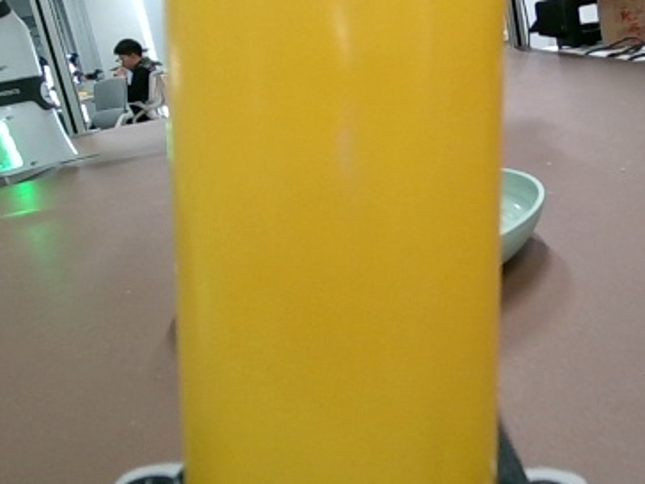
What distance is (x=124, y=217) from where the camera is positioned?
65.1 cm

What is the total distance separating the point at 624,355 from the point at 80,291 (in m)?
0.340

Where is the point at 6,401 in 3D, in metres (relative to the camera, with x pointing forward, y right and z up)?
(0.320, -0.134, -0.067)

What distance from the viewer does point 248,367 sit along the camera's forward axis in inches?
3.55

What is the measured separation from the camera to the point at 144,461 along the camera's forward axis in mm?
243

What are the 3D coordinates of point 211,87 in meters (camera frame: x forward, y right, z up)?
(0.085, -0.013, 0.019)

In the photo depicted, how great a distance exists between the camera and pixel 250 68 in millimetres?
82

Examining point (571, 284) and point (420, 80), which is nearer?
point (420, 80)

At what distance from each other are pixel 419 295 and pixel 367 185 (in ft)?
0.052

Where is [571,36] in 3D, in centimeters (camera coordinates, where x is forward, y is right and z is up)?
(158.4, 60.7, 50.3)

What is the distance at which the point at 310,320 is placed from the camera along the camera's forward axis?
0.282 ft

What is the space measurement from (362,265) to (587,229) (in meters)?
0.301

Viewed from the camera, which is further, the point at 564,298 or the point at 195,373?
the point at 564,298

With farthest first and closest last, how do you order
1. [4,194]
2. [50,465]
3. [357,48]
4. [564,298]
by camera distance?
[4,194] → [564,298] → [50,465] → [357,48]

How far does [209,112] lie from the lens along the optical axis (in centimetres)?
8.6

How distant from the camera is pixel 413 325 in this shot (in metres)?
0.087

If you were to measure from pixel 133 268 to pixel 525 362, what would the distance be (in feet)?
1.011

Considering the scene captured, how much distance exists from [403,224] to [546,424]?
14.6 centimetres

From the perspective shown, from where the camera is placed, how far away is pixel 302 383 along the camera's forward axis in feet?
0.289

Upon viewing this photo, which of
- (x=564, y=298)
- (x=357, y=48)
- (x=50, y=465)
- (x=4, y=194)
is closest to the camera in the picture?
(x=357, y=48)

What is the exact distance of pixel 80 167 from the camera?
3.527ft

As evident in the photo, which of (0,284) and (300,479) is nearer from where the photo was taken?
(300,479)

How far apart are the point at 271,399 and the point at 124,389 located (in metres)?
0.228
